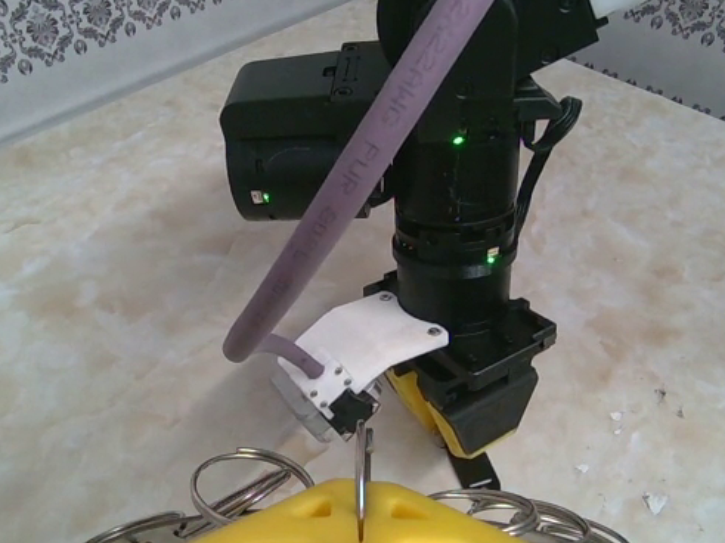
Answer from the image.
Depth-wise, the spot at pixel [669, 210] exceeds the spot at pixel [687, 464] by seventeen centimetres.
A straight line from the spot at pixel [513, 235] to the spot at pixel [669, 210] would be thirty-four centimetres long.
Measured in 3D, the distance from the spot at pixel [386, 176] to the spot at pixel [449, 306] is six centimetres.
